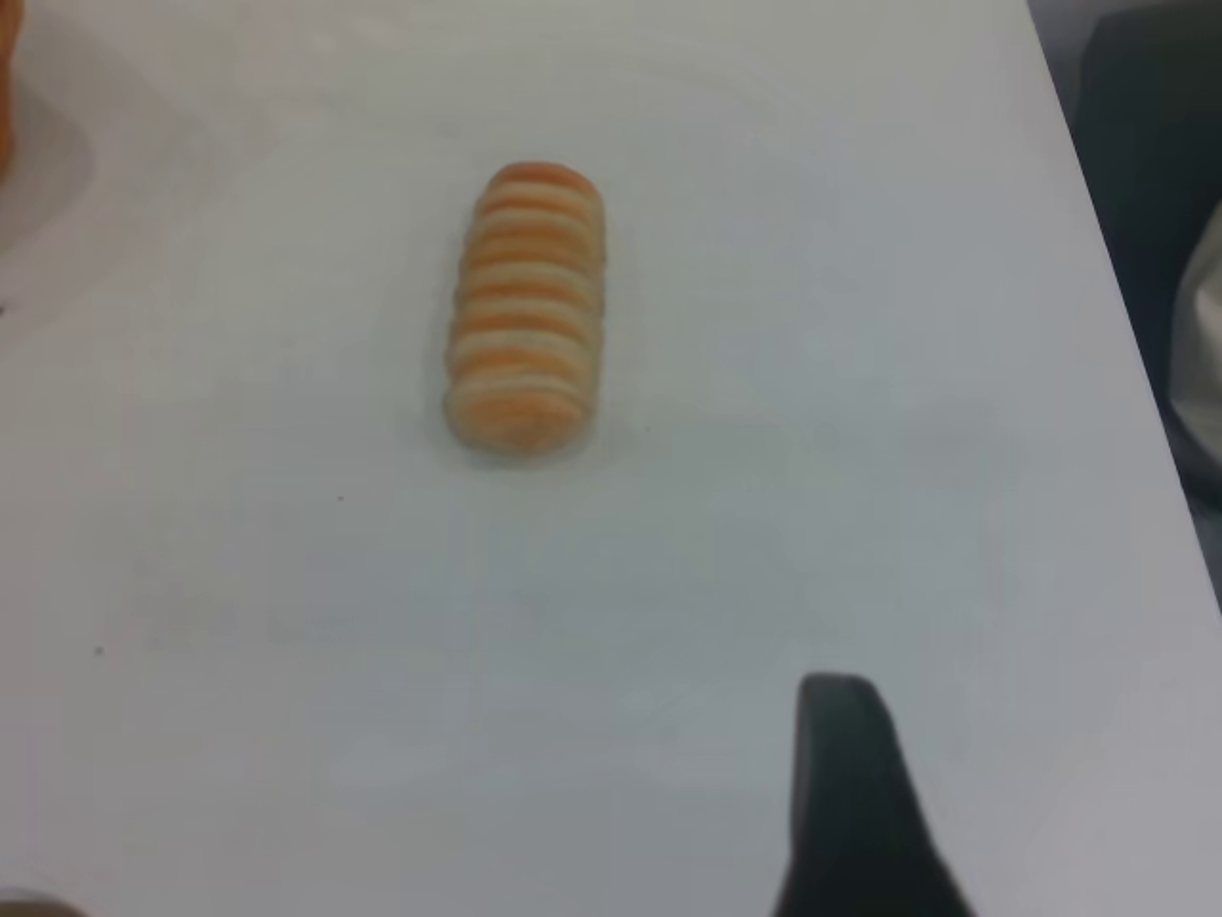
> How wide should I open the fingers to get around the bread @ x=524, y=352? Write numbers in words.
six centimetres
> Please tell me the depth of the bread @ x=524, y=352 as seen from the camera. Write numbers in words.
forty-six centimetres
